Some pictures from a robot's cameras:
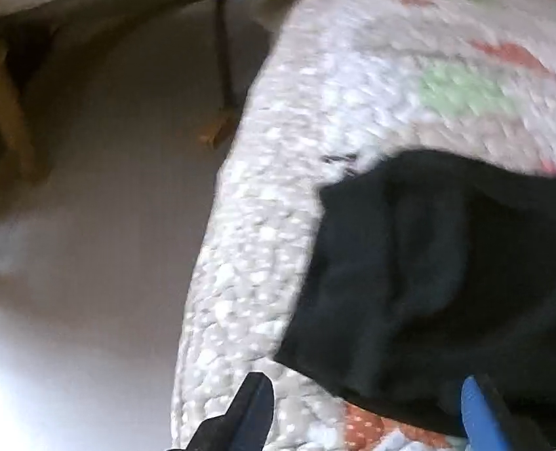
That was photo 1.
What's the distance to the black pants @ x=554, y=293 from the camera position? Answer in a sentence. Its depth is about 0.161 meters.
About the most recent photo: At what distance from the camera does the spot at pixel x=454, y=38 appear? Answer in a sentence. Its depth is about 0.326 meters.
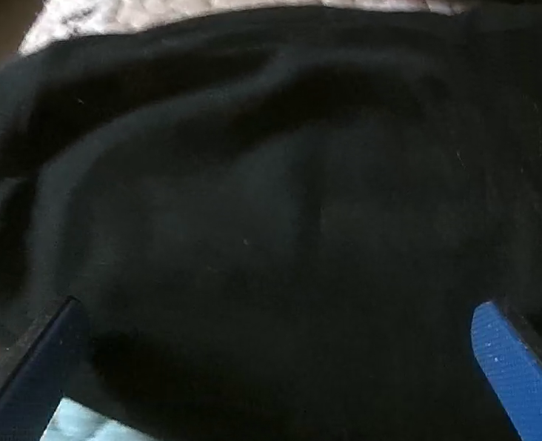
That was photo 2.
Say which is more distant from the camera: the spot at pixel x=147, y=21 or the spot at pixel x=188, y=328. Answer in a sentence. That would be the spot at pixel x=147, y=21.
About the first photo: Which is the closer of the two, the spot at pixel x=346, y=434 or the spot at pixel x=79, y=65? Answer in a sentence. That's the spot at pixel x=346, y=434.
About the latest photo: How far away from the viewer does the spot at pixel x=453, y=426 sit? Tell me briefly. Somewhere near 0.102 meters.
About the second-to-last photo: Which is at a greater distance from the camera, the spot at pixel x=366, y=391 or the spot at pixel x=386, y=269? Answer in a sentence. The spot at pixel x=386, y=269, it's more distant.
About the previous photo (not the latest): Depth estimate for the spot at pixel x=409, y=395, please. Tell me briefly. Roughly 0.144 meters from the viewpoint.
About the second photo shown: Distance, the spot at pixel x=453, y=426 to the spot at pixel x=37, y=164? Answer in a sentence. I'd say 0.150 meters.
